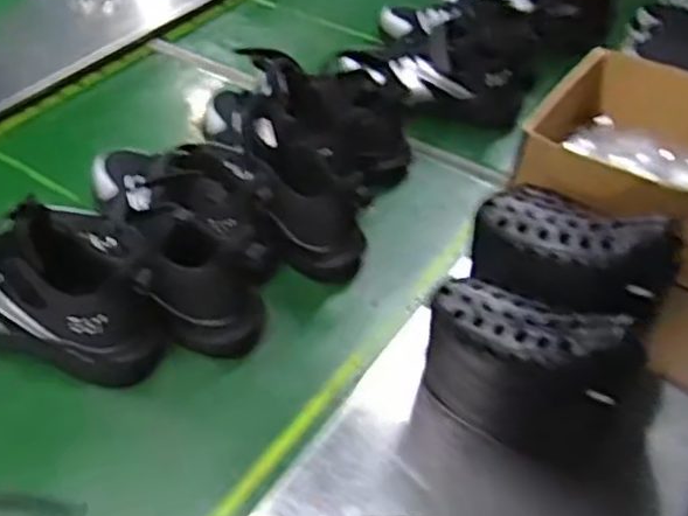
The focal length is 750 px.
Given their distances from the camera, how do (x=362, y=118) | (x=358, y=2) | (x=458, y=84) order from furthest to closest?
(x=358, y=2), (x=458, y=84), (x=362, y=118)

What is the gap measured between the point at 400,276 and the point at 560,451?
0.953 feet

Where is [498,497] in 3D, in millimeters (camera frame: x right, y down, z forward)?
(105, 174, 581)

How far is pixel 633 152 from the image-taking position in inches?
33.82

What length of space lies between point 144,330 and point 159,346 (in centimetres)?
2.1

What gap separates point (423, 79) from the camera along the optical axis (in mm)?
996

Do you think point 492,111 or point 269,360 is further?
point 492,111

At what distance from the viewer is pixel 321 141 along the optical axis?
0.808 metres

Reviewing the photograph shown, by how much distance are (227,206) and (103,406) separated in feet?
0.728

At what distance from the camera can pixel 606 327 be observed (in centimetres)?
51.3

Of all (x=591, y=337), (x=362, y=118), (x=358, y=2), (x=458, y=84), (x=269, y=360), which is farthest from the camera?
(x=358, y=2)

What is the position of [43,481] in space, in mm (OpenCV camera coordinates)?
(-240, 180, 563)

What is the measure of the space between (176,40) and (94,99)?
0.656 ft

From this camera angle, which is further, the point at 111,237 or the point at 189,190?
the point at 189,190

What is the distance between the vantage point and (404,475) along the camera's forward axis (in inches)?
22.65

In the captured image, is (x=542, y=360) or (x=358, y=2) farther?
(x=358, y=2)

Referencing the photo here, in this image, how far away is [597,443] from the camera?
61.5 cm

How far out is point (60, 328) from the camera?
593 mm

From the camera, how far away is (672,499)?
611 millimetres

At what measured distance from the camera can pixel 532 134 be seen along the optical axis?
0.769m

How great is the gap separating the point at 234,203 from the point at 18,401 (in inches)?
10.81

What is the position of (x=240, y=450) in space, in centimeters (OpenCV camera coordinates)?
(-8.9, 15.9, 61.7)

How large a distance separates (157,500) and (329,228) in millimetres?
322
